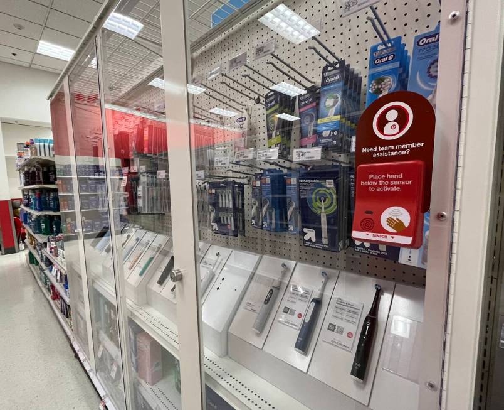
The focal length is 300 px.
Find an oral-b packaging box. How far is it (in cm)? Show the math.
Location: (331, 107)
Opposite edges: (329, 148), (335, 63)
Span in pixels = √((335 - 329)² + (148 - 63)²) = 85 px
Actual span ≈ 21.2 cm
Depth = focal length · actual span / span in pixels = 300 · 21.2 / 85 = 74.8 cm
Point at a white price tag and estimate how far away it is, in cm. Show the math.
Location: (343, 324)
Opposite edges: (336, 346), (350, 301)
Span in pixels = √((350 - 336)² + (346 - 301)²) = 47 px
Actual span ≈ 11.6 cm
Depth = focal length · actual span / span in pixels = 300 · 11.6 / 47 = 74.0 cm
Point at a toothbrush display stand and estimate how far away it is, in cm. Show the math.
Location: (258, 297)
Opposite edges: (243, 339), (278, 257)
Span in pixels = √((278 - 243)² + (339 - 257)²) = 89 px
Actual span ≈ 26.8 cm
Depth = focal length · actual span / span in pixels = 300 · 26.8 / 89 = 90.3 cm
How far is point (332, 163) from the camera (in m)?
0.749
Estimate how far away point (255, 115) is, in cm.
99.2
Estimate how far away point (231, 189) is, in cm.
99.5
